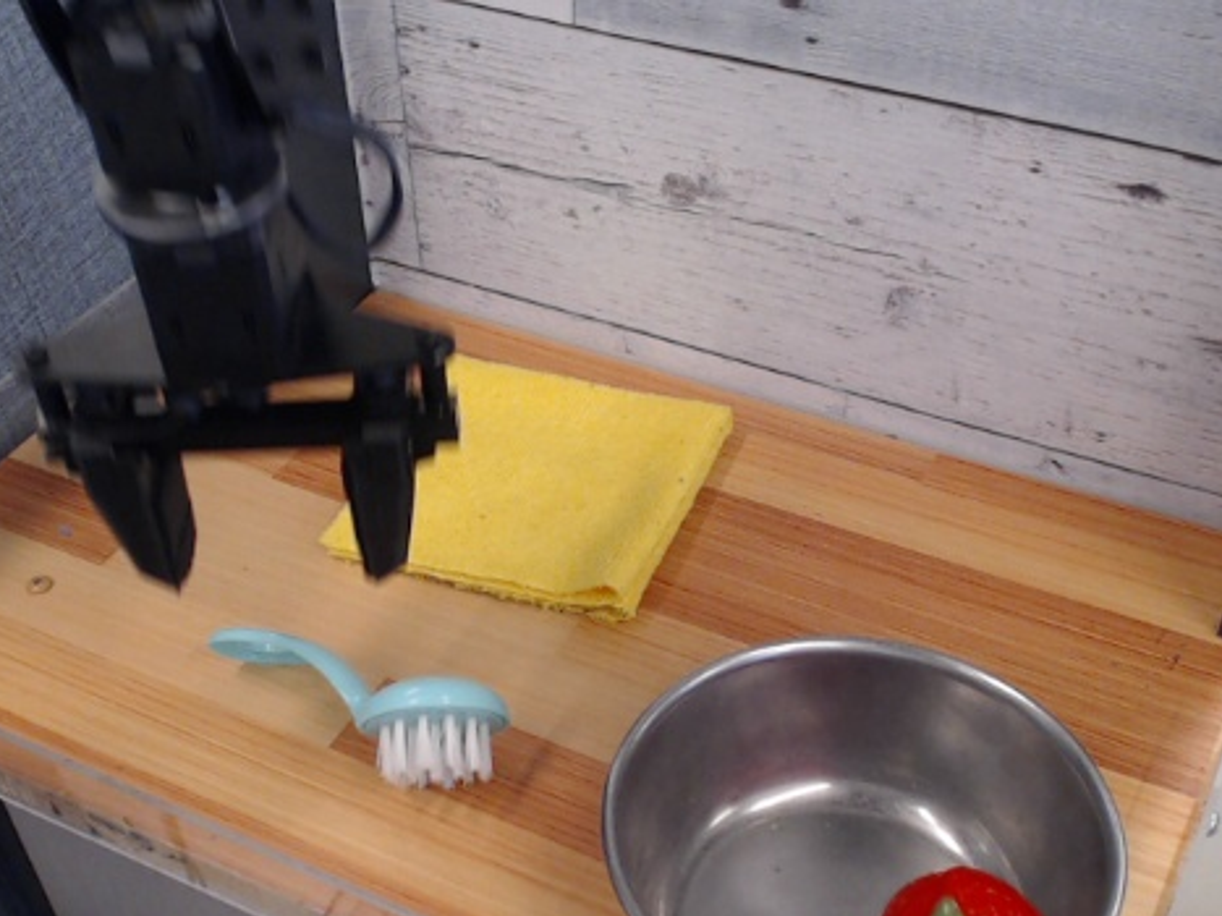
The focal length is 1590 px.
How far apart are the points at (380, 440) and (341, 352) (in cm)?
2.2
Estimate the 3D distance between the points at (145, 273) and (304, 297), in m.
0.050
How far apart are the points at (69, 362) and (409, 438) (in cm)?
8.0
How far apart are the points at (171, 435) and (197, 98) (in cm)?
9.8
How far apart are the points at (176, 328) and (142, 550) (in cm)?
7.1
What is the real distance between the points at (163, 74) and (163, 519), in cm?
12.6
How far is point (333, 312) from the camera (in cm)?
37.7
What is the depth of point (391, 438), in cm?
37.2
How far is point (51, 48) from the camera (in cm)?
30.8
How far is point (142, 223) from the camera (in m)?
0.325
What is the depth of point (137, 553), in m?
0.400
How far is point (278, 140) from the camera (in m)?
0.322
